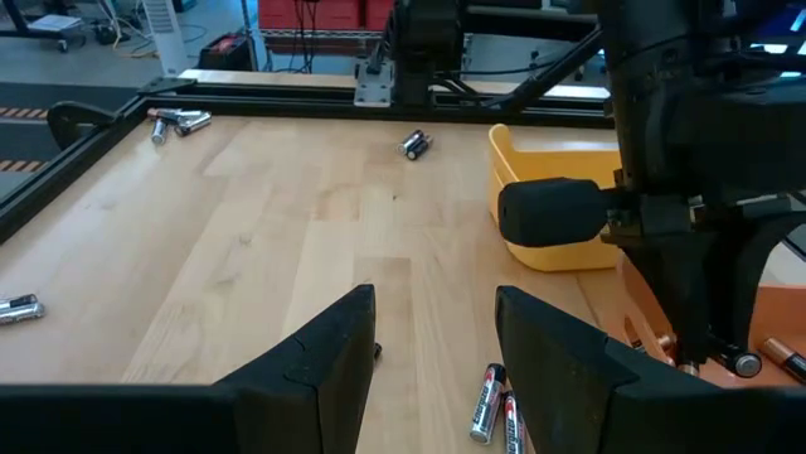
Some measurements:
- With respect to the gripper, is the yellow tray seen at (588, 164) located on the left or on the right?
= right
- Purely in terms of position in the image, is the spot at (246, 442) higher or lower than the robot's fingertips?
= lower
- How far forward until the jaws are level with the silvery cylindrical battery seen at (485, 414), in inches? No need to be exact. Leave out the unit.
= 4
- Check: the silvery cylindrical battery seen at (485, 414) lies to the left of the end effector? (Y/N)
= N
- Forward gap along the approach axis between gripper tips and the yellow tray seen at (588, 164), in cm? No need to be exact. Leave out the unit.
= 34
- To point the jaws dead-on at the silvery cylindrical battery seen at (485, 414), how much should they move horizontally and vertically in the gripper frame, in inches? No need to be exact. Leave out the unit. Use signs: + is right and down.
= (1, 5)
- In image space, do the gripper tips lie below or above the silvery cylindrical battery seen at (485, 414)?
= above
